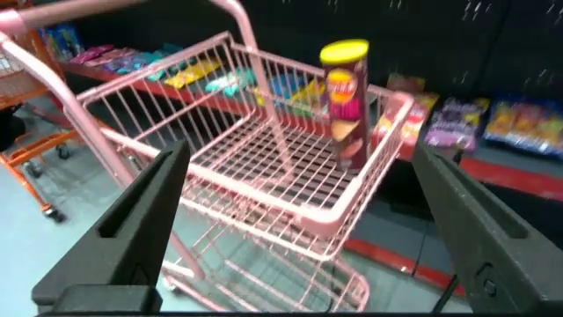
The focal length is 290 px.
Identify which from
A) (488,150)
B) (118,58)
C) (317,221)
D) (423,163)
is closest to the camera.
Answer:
(423,163)

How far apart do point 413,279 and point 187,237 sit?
33.14 inches

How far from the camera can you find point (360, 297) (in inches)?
33.32

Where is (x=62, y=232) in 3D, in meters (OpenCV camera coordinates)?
(-0.976, 0.305, 1.255)

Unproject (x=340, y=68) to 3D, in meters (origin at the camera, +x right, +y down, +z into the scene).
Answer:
(0.081, -0.135, 0.406)

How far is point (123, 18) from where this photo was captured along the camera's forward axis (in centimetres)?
135.0

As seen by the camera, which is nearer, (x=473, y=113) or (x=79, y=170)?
(x=473, y=113)

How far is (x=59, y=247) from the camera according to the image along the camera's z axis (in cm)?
120.0

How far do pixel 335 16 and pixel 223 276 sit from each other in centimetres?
94.6

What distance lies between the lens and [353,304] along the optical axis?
87.0cm

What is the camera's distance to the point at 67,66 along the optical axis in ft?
4.542

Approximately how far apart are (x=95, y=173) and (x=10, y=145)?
0.771 meters

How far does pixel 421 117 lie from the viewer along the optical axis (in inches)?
29.06

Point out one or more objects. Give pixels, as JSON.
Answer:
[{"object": "cart", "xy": [263, 198]}]

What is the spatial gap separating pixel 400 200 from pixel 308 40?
0.659 metres

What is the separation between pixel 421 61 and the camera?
854 millimetres

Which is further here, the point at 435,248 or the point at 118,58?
the point at 118,58

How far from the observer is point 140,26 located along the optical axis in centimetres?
132.9
